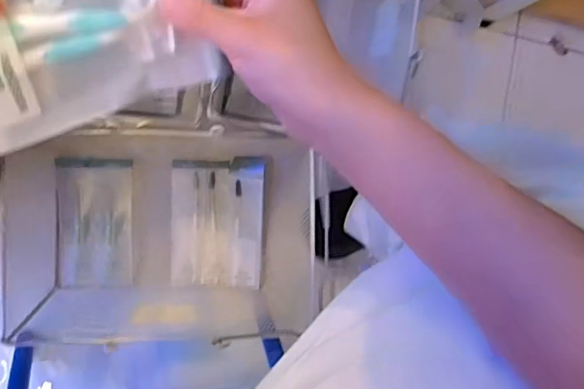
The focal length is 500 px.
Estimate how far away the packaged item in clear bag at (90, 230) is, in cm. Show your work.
Opposite edges: (94, 158), (95, 287)
True span ≈ 18.0 cm
Apparent span = sqrt((95 - 94)^2 + (287 - 158)^2) = 129 px
Distance from the camera = focal length * true span / apparent span = 500 * 18.0 / 129 = 69.8 cm
